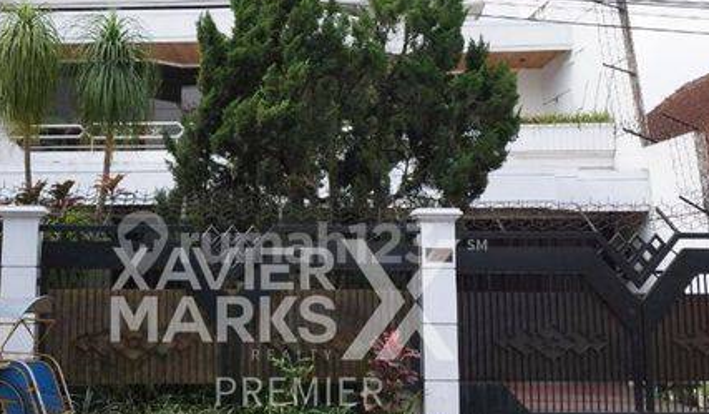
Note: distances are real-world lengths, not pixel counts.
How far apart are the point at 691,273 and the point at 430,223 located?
2.72 metres

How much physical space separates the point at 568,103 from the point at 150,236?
1154 cm

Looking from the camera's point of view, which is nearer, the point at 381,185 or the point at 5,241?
the point at 5,241

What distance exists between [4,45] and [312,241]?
179 inches

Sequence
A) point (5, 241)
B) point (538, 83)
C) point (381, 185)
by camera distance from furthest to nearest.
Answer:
point (538, 83) > point (381, 185) > point (5, 241)

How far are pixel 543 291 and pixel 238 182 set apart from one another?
346 cm

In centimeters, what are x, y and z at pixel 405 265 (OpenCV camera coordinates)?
(51, 58, 813)

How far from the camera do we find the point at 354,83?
929cm

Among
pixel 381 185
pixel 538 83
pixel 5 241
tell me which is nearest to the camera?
pixel 5 241

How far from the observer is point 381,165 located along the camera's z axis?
913cm

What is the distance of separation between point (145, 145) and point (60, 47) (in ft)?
16.3

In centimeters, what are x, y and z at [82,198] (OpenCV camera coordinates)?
(-369, -12, 1067)

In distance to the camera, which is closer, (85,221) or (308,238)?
(308,238)

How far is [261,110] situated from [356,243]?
65.6 inches

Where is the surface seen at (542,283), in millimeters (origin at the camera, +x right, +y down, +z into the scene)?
(1862, 769, 8267)

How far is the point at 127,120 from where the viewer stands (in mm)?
10228

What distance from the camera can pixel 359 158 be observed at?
9.21 m

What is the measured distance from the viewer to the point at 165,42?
15.8m

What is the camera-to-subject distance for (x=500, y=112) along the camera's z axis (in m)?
9.82

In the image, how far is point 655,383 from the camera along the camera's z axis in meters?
8.23

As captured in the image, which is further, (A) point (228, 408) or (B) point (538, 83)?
(B) point (538, 83)

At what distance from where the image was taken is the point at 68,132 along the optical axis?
15092 millimetres

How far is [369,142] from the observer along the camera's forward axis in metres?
9.30
